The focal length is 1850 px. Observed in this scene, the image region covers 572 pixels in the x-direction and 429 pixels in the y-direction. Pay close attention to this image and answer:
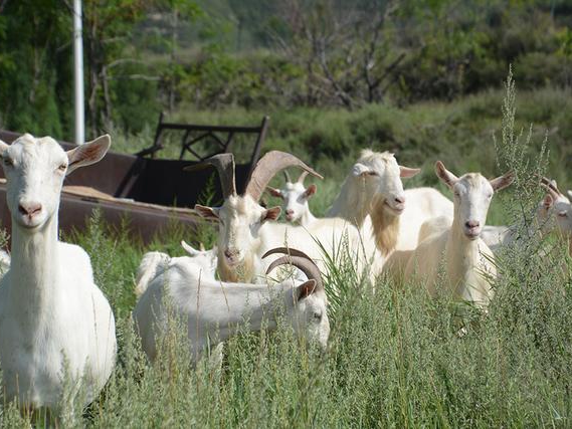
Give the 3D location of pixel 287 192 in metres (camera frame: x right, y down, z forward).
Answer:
(0.01, -0.26, 21.69)

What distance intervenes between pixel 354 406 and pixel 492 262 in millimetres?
3674

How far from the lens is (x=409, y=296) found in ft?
36.0

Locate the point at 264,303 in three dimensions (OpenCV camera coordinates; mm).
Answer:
(-110, 465, 9640)

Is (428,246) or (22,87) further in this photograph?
(22,87)

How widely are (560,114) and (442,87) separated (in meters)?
19.0

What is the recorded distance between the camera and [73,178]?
70.8 feet

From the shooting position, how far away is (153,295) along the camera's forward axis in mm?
10324

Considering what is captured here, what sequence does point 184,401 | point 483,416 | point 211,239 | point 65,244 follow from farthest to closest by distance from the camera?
point 211,239
point 65,244
point 483,416
point 184,401

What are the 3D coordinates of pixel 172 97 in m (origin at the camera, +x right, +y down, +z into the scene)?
(-3.55, -3.65, 57.95)

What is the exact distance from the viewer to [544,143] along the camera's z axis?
9296mm

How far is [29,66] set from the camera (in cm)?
3919

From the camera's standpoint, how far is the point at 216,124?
4793cm

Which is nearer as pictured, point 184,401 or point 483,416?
point 184,401

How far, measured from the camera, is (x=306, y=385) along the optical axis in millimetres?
6477

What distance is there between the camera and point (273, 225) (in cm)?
1384

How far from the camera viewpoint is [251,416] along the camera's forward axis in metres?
6.75

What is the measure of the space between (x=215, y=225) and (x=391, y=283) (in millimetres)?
5098

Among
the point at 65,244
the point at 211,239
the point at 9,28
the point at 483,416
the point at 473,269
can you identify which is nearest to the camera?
the point at 483,416

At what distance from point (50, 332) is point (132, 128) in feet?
130

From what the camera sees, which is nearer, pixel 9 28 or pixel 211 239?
pixel 211 239

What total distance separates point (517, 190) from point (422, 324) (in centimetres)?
104

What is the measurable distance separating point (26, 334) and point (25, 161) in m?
0.77
